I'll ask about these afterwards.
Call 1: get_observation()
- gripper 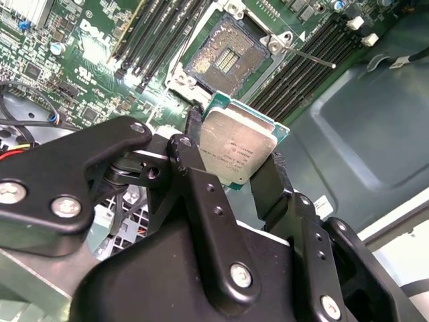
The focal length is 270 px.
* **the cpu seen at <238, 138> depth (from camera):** 14 cm
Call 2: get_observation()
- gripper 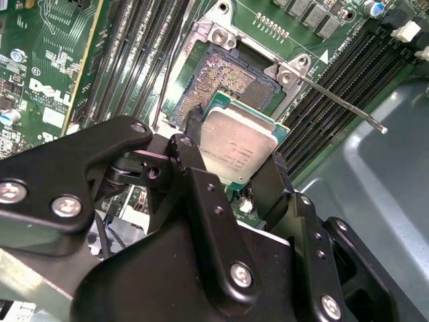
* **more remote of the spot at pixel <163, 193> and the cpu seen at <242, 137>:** the cpu seen at <242, 137>
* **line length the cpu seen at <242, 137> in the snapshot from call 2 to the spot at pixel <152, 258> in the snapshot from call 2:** 9 cm
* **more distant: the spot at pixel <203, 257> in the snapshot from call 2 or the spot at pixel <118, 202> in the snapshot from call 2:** the spot at pixel <118, 202> in the snapshot from call 2
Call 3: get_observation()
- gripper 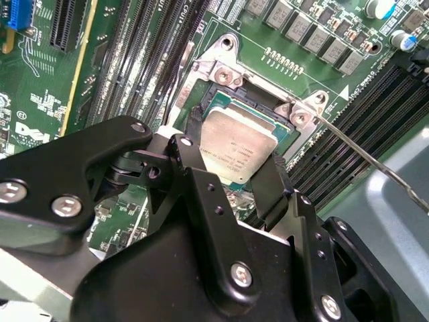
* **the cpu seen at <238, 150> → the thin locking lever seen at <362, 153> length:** 6 cm
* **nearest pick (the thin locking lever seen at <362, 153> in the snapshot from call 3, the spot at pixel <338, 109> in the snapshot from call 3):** the thin locking lever seen at <362, 153> in the snapshot from call 3
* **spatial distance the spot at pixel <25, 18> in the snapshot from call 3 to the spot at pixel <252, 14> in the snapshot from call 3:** 10 cm
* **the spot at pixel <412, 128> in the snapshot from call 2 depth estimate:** 15 cm
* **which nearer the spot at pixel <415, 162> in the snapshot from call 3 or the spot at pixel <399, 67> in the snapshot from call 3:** the spot at pixel <399, 67> in the snapshot from call 3
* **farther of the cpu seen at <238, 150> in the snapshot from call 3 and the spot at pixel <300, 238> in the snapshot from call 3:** the cpu seen at <238, 150> in the snapshot from call 3
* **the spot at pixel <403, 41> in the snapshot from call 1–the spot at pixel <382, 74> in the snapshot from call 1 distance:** 3 cm
